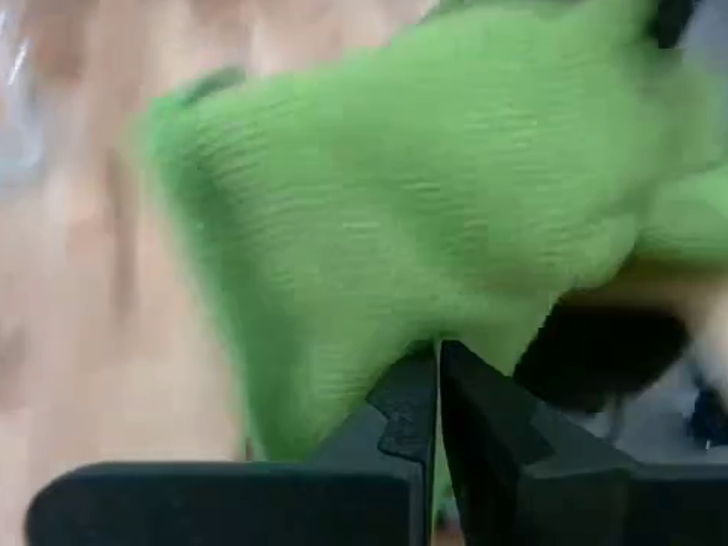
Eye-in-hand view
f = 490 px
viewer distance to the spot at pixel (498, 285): 0.108 m
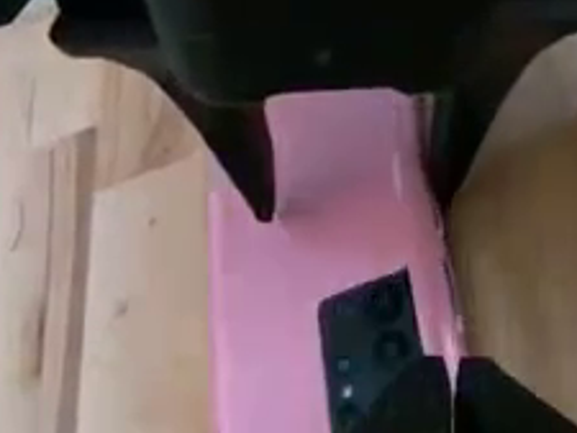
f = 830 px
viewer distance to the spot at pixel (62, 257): 0.301 m
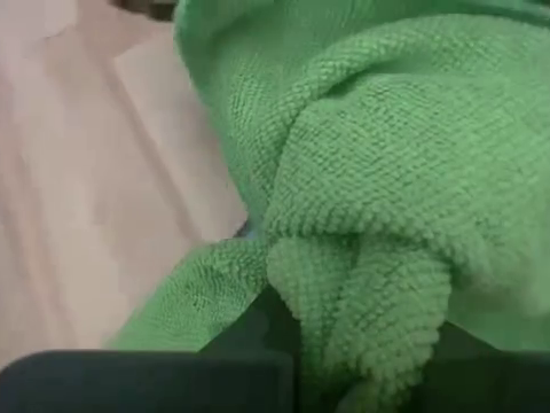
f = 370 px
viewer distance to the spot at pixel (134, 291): 0.172 m
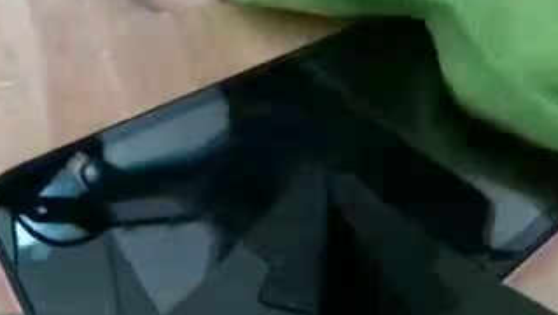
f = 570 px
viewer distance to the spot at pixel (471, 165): 0.132 m
